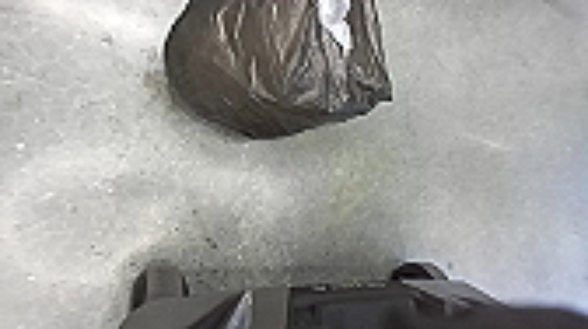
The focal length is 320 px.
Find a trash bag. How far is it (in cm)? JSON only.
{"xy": [274, 75], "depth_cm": 43.4}
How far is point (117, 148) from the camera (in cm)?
55.1
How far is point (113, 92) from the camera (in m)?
0.549
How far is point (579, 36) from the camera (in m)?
1.427
